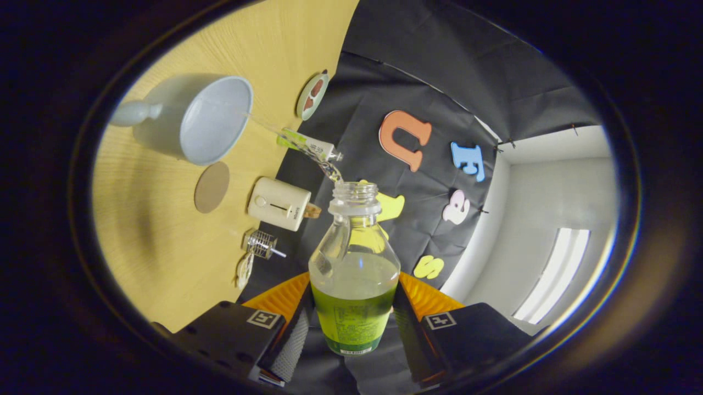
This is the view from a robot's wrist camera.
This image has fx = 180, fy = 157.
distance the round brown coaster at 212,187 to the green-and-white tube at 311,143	30.7 centimetres
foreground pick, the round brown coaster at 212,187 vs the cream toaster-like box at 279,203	the round brown coaster
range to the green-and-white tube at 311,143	47.6 centimetres
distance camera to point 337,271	10.1 centimetres
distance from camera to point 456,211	97.8 centimetres
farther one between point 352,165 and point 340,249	point 352,165
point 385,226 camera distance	87.0 centimetres
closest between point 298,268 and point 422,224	point 298,268
